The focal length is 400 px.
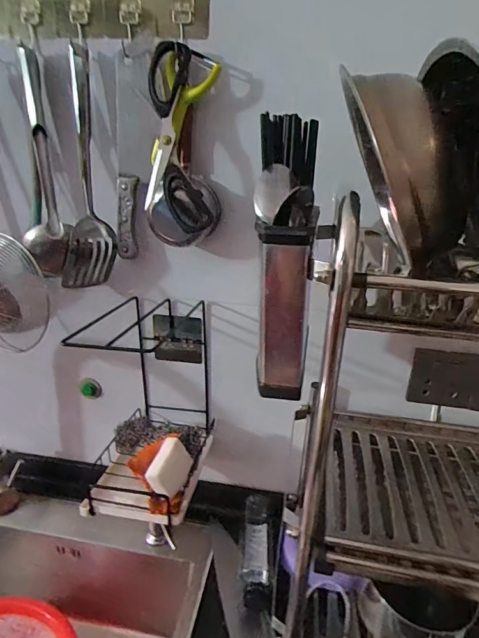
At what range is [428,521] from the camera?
0.444 m

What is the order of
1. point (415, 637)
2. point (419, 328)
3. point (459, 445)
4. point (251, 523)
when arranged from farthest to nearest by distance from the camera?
1. point (251, 523)
2. point (459, 445)
3. point (415, 637)
4. point (419, 328)

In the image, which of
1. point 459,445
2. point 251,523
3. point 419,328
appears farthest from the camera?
point 251,523

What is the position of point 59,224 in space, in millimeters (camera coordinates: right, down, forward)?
(-239, -126, 532)

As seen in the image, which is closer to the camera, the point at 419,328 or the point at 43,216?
the point at 419,328

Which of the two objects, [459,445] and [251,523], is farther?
[251,523]

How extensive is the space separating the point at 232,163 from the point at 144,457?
428 millimetres

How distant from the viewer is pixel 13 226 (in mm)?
618

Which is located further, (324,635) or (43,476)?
(43,476)

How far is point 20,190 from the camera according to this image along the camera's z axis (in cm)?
62.6

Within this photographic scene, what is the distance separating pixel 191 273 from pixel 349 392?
297 millimetres

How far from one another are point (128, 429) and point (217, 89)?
490 mm

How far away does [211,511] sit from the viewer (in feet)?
2.432

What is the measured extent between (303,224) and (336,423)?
1.167 feet

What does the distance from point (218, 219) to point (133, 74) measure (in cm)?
20.7

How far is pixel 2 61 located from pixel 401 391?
2.382 ft

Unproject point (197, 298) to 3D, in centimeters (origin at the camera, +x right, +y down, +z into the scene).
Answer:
(-6.4, -3.1, 60.7)

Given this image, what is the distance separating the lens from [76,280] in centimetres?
58.5

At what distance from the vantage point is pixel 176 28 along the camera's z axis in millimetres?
491

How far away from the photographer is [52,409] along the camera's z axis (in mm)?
755

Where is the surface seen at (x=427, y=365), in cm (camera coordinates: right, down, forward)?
(27.0, 6.7, 57.6)

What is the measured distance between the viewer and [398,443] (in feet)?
1.837

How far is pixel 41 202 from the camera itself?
54.9 centimetres
